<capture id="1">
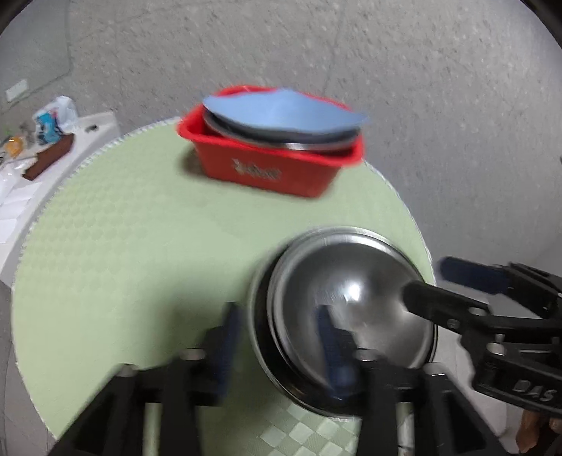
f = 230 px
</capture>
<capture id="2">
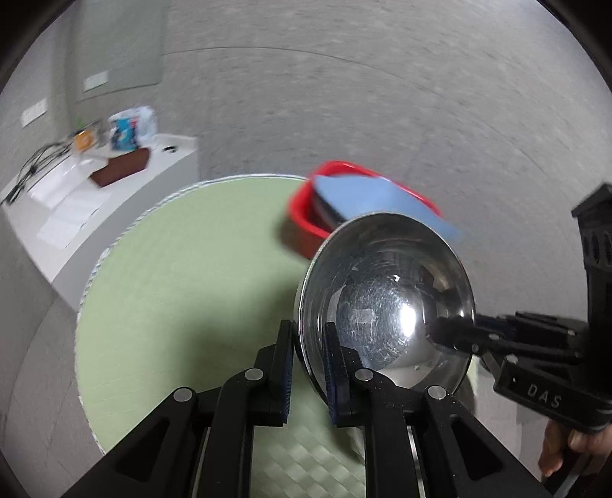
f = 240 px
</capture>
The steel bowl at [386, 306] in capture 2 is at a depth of 16.7cm.
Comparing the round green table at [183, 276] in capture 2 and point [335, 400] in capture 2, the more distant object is the round green table at [183, 276] in capture 2.
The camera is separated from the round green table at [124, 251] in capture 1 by 27.9cm.
